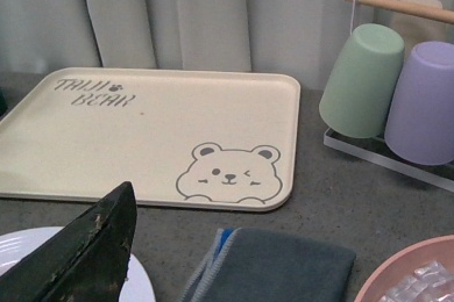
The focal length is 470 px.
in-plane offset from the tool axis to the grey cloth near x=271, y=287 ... left: 1.4 cm, then down: 25.9 cm
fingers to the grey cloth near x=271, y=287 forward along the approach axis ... 17.0 cm
